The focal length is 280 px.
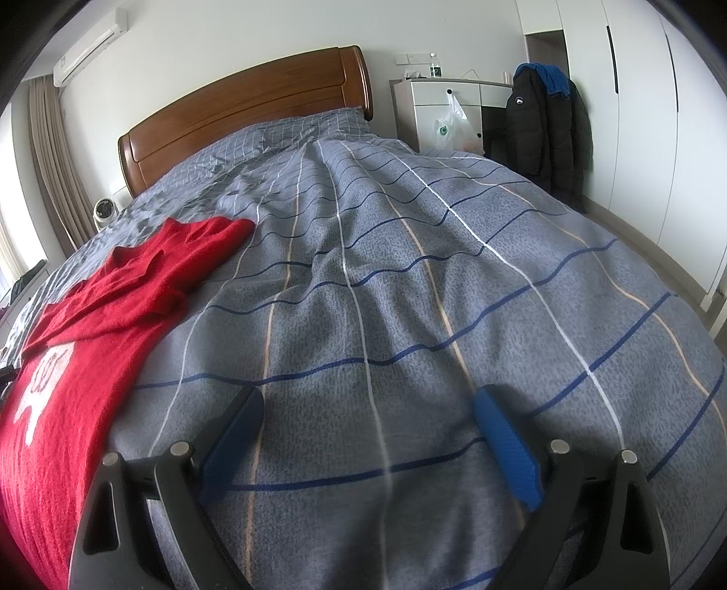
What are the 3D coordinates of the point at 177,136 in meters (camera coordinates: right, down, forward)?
(-1.241, -1.155, 1.253)

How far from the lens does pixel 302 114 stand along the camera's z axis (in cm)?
136.3

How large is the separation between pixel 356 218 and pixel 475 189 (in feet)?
0.346

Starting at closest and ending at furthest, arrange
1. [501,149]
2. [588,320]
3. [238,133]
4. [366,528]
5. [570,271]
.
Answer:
[366,528], [588,320], [570,271], [238,133], [501,149]

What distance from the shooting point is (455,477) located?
79 mm

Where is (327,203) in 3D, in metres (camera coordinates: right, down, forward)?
(-0.040, -0.111, 0.270)

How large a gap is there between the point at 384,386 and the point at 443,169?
256 mm

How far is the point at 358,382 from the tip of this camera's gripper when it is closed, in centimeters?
1.9

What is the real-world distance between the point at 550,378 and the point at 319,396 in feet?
0.291

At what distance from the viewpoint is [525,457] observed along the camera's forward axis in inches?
2.39

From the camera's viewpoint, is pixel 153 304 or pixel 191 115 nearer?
pixel 153 304

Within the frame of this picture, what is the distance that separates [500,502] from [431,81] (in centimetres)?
167.1

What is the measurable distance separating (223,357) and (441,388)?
0.101 meters

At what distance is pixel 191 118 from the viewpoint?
121.6 cm

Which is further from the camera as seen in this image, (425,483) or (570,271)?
(570,271)

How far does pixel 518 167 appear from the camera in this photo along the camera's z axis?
4.261 ft

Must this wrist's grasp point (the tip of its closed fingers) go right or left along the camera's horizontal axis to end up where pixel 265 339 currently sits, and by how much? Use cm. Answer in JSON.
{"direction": "left", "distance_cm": 5.2}

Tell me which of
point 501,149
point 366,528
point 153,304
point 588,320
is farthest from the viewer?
point 501,149

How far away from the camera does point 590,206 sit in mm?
1338

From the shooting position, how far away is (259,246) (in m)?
0.231

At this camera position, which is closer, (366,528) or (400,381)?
(366,528)

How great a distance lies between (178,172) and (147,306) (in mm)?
1531

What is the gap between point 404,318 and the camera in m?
0.133

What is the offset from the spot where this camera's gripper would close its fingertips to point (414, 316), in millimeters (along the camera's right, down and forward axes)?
(22, -35, 5)

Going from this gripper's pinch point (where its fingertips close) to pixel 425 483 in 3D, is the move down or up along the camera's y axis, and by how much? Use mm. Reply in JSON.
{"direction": "down", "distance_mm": 20}

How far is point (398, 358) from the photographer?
0.395 feet

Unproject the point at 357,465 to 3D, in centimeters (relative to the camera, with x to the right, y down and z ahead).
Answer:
(-0.3, 5.2, 8.5)
